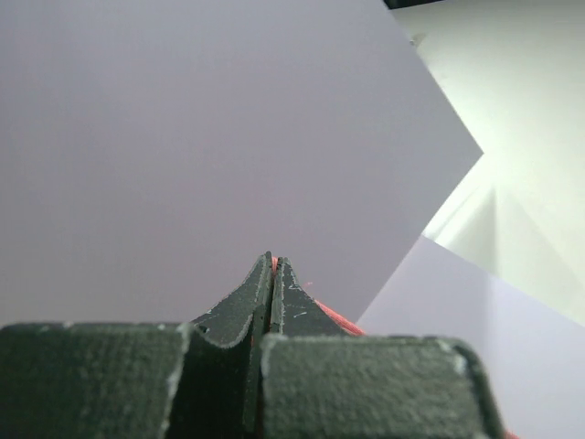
The spot at (537, 84) lies at roughly 74 centimetres from the camera.
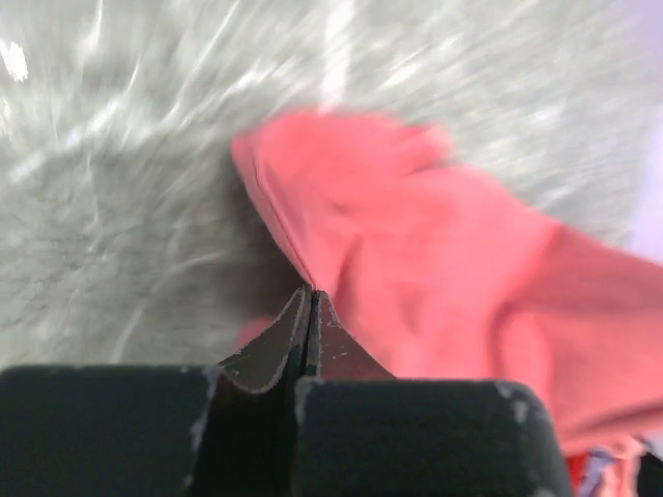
The spot at (506, 114) lies at roughly 35 centimetres from the camera.
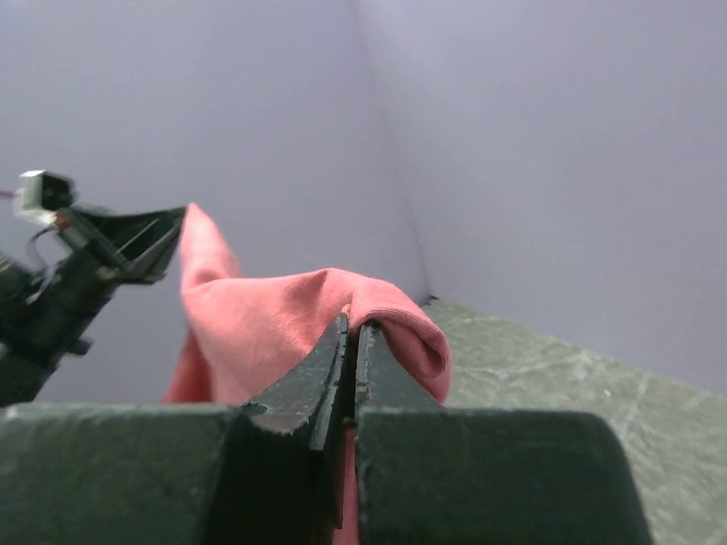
The spot at (548, 330) lies at roughly 97 centimetres from the camera.
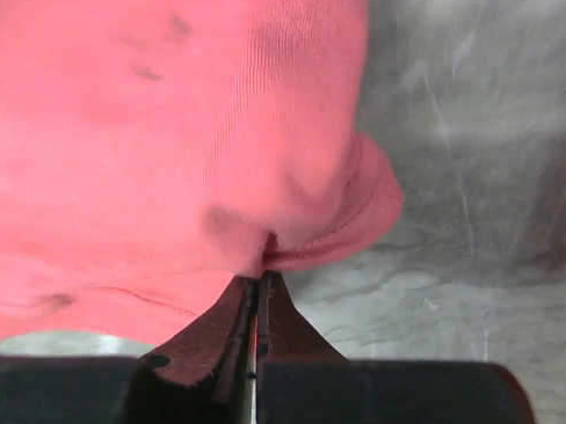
The spot at (325, 72) lies at roughly 13 centimetres from the camera.
